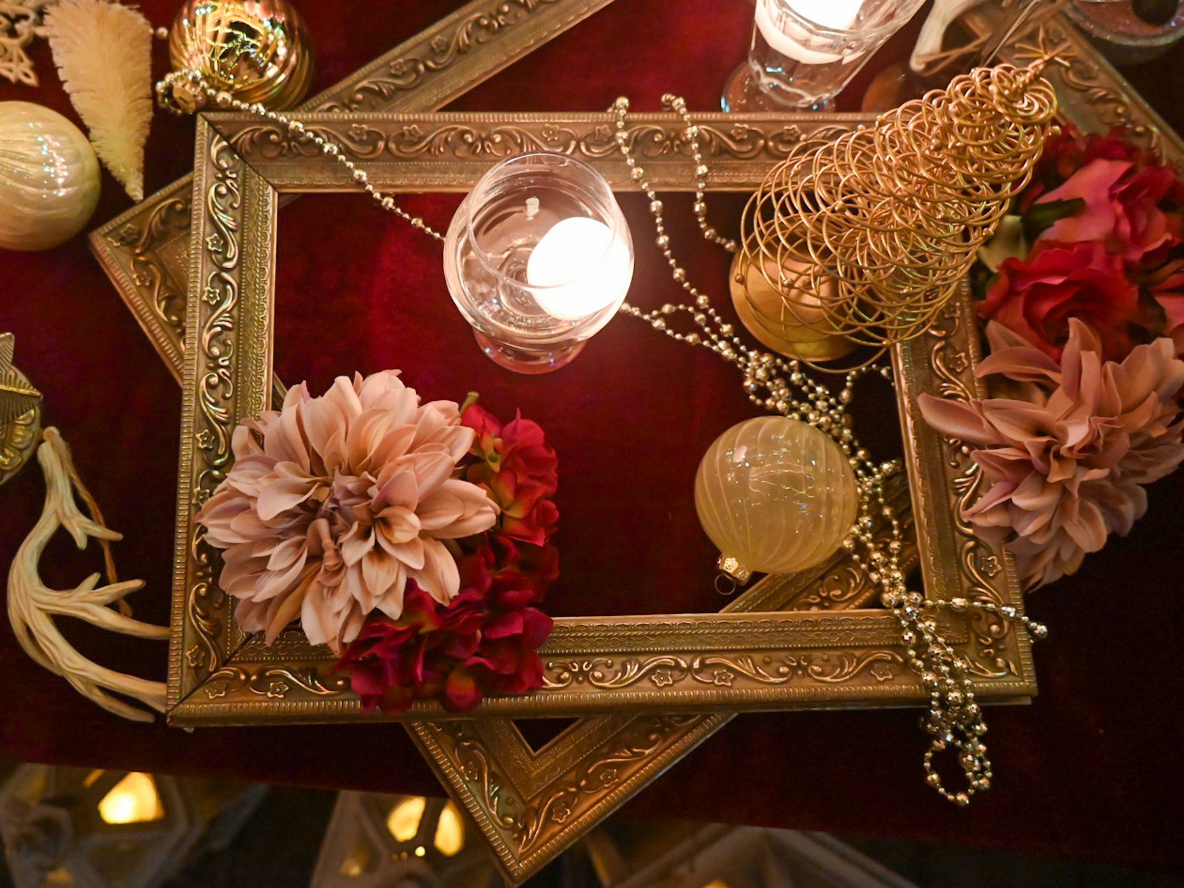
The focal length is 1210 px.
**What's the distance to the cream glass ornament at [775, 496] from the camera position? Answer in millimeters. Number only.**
543

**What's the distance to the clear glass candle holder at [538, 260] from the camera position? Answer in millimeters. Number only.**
564

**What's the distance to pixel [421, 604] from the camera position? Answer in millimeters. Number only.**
494

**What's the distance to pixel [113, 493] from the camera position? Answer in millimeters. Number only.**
604

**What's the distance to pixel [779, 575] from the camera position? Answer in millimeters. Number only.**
567

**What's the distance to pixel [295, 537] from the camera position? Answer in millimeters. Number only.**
497

